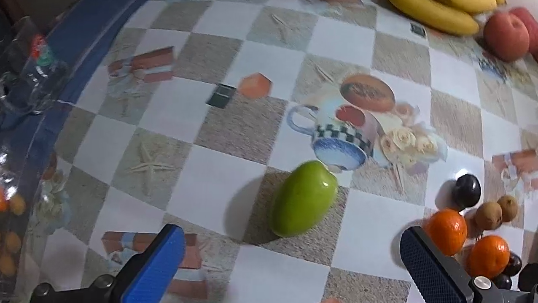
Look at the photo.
If this photo were mirrored by mistake, on which side of the orange located at 446,227 would the green fruit located at 301,202 appear, right or left?
right
If I put my fingers on the right side of the green fruit located at 301,202, from the camera's view, are they between the green fruit located at 301,202 and the orange located at 446,227?
yes
